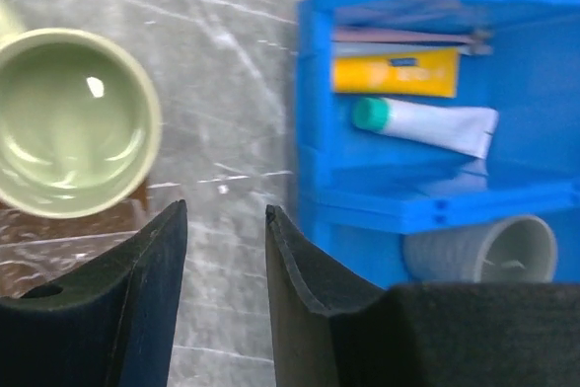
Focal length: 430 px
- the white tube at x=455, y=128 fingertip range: 12.8 in
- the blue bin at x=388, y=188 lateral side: right
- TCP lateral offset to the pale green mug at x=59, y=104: left 4.5 in
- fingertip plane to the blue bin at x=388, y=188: 4.2 in
